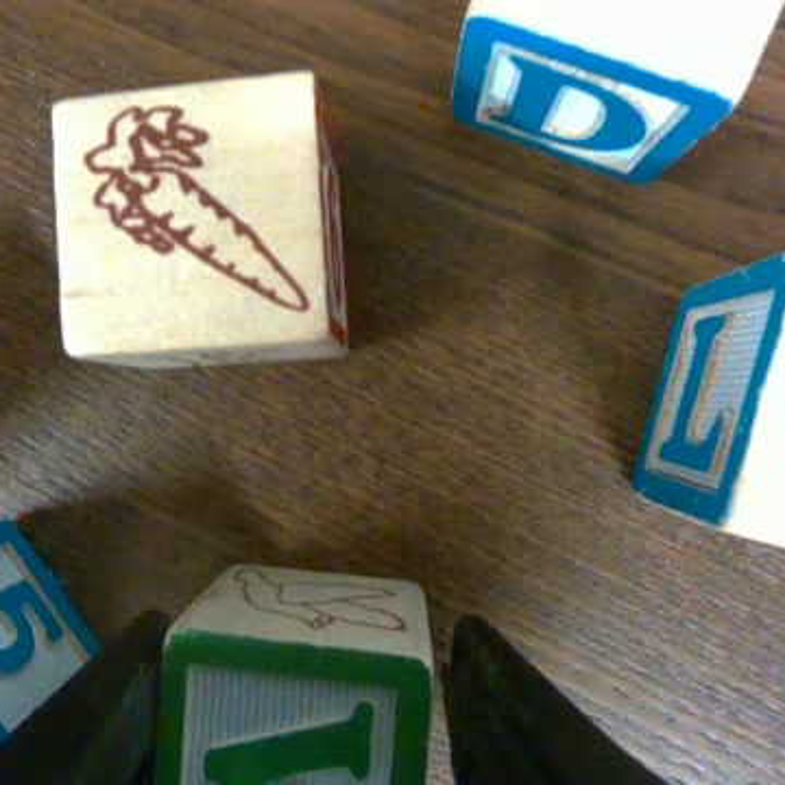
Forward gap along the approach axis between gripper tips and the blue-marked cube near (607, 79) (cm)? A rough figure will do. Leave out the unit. 2
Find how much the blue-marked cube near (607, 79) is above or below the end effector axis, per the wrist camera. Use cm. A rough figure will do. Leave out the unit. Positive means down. -7
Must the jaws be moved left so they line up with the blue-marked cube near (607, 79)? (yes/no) No
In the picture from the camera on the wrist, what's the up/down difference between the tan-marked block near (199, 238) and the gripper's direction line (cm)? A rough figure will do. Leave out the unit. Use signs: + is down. -5
